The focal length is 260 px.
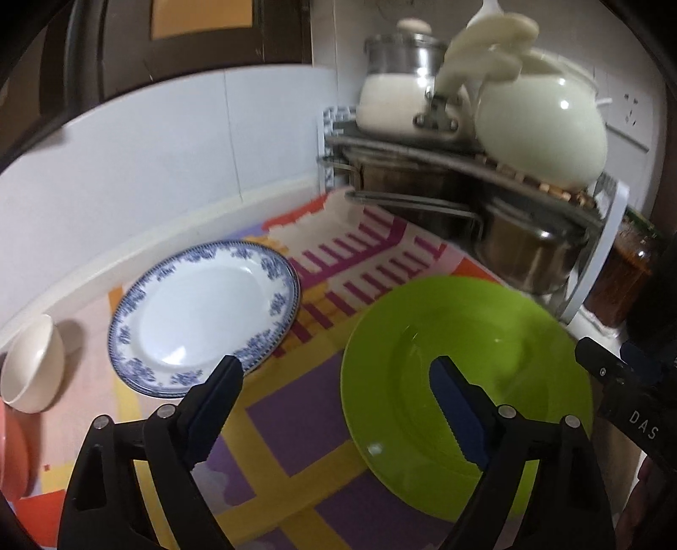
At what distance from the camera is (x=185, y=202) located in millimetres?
292

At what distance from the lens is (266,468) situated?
0.428ft

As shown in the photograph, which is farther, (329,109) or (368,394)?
(329,109)

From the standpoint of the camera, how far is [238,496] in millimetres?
113

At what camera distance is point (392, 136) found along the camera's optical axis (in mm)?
267

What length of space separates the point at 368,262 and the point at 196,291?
0.197 m

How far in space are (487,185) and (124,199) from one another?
431 millimetres

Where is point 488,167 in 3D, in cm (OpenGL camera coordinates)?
(15.0, 11.7, -20.3)

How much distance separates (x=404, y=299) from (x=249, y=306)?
14.3cm

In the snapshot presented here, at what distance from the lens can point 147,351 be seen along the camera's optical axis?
0.195m

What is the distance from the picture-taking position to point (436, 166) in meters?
0.258

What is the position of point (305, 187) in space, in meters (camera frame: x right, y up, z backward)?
(-0.048, 0.158, -0.389)

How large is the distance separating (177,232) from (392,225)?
0.924 ft

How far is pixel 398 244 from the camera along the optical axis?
32.3cm

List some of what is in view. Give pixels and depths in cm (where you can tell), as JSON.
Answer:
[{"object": "blue-rimmed white plate", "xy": [203, 313], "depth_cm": 23.3}, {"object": "lime-green plate", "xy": [478, 360], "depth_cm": 18.6}, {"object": "pink bowl", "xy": [11, 457]}, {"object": "white bowl", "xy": [30, 372]}]

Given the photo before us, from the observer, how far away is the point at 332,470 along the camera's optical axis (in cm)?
13.1

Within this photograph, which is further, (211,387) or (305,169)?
(305,169)

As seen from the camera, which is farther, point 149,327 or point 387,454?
point 149,327
